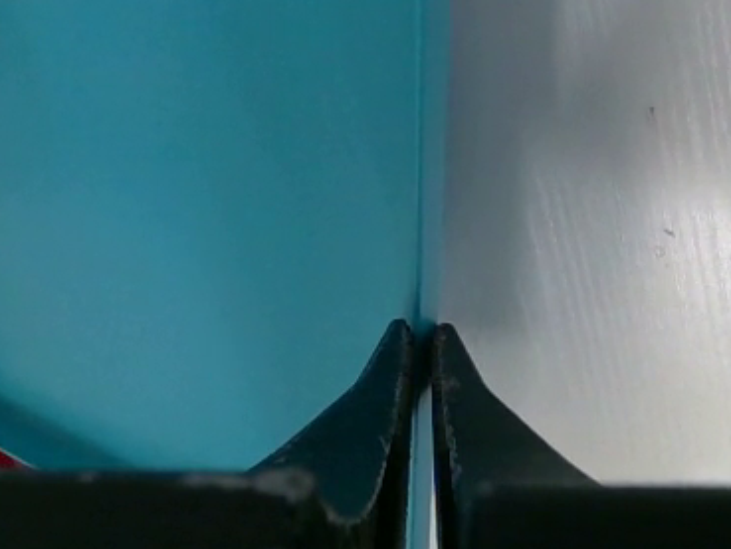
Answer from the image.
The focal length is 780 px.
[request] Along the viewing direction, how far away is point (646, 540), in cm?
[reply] 3.2 centimetres
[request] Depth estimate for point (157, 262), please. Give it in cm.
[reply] 21.0 centimetres
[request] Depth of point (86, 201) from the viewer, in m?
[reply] 0.216 metres
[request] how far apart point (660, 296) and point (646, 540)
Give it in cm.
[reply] 16.7 centimetres
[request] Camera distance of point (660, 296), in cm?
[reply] 18.7 centimetres
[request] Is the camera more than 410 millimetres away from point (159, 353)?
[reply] no
